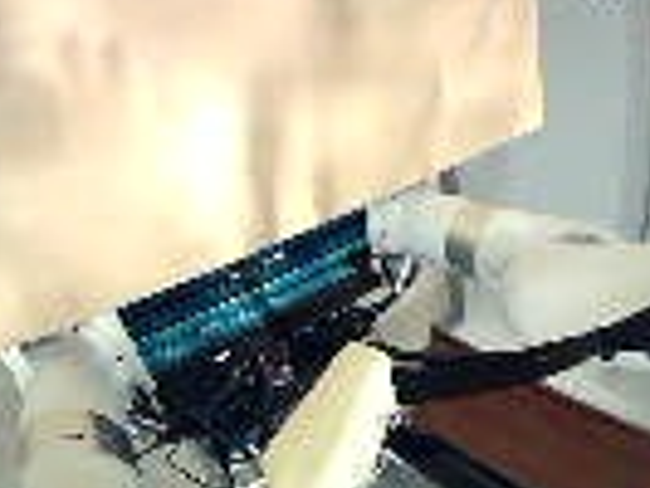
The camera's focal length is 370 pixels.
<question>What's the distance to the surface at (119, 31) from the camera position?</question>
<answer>about 9.7 inches</answer>
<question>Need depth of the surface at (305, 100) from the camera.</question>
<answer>about 13.9 inches</answer>
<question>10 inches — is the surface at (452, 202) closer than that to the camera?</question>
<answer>nope</answer>
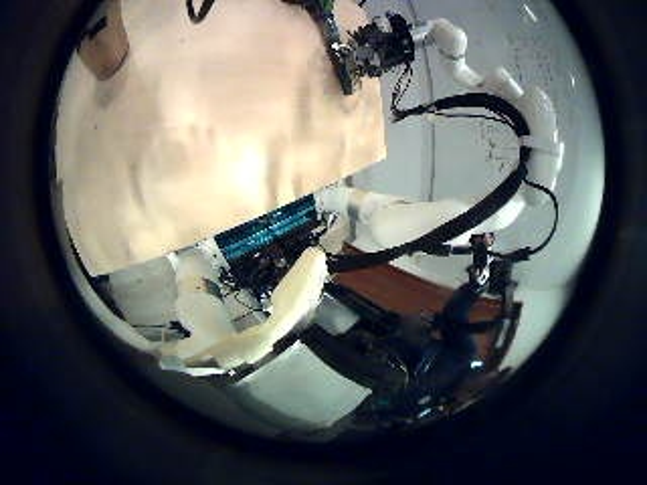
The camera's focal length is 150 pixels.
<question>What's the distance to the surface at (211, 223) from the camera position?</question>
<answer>about 10.3 inches</answer>
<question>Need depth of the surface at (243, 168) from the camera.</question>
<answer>about 12.0 inches</answer>
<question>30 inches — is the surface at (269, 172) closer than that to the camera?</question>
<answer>yep</answer>
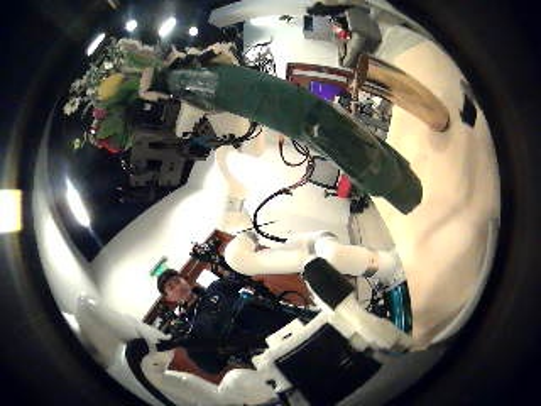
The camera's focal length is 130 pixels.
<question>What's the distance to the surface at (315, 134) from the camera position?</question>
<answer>about 2.6 inches</answer>
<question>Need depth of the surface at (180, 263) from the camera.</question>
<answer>about 48.5 inches</answer>
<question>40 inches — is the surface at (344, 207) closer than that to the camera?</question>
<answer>nope</answer>
